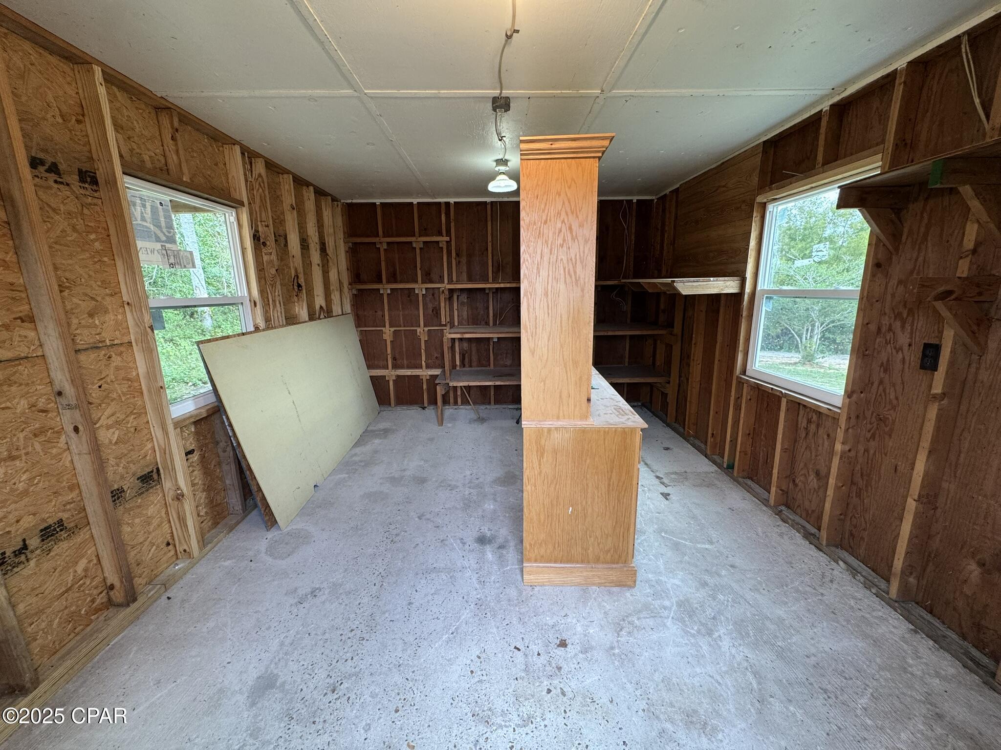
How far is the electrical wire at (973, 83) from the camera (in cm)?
151.6
